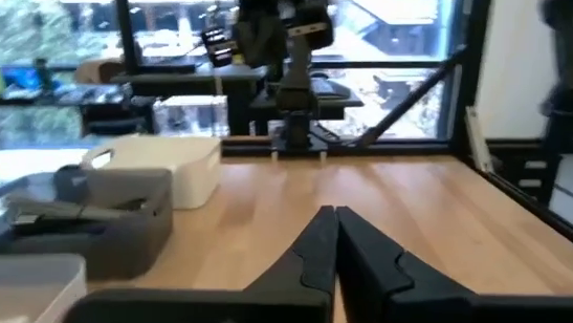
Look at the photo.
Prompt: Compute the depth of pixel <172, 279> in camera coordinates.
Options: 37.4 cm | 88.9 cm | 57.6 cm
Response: 37.4 cm

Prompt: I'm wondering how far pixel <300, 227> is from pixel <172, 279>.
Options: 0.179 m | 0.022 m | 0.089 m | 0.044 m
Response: 0.179 m

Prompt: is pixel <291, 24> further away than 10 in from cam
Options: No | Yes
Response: Yes

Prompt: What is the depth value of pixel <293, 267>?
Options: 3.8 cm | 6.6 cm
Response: 6.6 cm

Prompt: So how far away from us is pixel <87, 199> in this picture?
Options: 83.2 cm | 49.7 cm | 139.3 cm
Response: 49.7 cm

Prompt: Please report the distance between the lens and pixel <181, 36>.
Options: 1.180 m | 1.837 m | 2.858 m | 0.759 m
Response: 2.858 m

